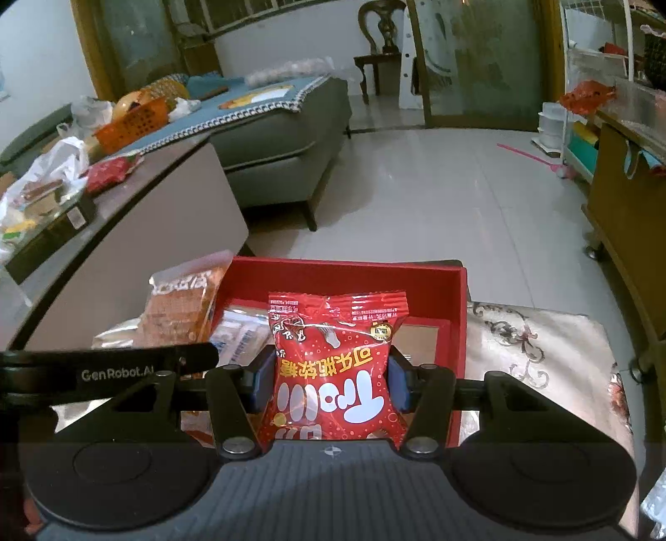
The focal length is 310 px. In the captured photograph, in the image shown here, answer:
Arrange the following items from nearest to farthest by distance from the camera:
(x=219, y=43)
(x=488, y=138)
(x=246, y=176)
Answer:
(x=246, y=176), (x=488, y=138), (x=219, y=43)

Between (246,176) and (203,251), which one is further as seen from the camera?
(246,176)

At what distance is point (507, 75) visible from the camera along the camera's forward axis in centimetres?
117.5

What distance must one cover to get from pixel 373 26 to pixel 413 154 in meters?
1.808

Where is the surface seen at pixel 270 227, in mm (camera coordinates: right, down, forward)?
(-204, -181, 1009)

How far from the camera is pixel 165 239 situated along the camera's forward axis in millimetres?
507

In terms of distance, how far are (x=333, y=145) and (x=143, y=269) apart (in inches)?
31.53

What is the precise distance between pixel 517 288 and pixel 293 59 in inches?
112.38

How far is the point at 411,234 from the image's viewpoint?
853 millimetres

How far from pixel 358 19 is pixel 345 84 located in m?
1.623

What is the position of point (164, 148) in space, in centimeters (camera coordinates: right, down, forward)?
(-40.5, -32.2, 62.0)

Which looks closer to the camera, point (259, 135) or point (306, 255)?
point (259, 135)

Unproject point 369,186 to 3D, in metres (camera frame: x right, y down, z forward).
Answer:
(0.135, -0.348, 1.094)

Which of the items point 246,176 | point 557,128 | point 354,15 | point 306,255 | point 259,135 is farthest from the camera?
point 354,15

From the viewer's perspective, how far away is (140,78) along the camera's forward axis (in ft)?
5.162

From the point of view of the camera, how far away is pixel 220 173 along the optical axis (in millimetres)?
658

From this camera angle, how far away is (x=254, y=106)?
2.157ft

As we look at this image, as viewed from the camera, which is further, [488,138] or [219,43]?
[219,43]

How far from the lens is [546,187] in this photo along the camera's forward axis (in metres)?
0.898

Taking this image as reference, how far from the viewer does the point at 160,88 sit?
87.3cm

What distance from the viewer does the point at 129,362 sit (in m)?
0.105

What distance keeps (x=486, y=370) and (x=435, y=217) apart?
28.28 inches

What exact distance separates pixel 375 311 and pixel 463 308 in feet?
0.359
